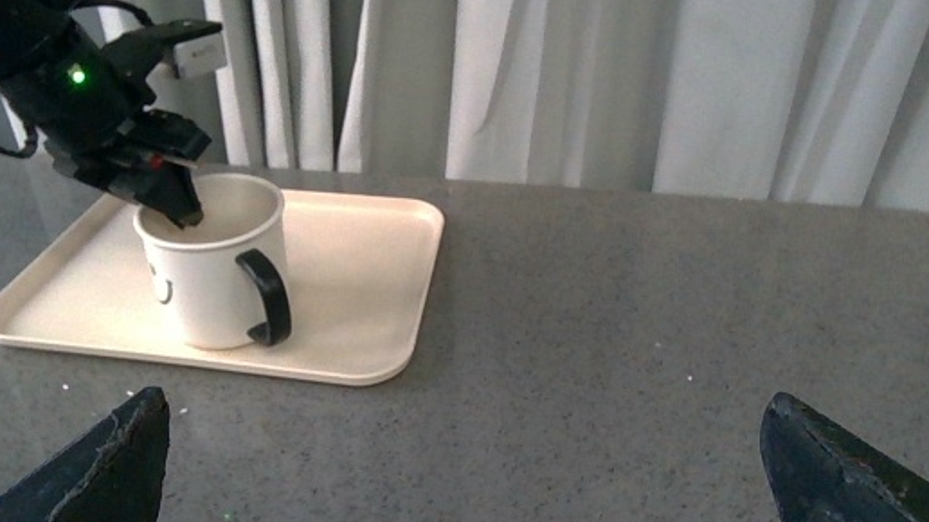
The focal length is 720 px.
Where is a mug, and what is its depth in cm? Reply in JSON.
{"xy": [220, 269], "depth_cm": 42.8}
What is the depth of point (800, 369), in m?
0.452
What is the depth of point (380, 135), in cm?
68.2
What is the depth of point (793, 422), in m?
0.092
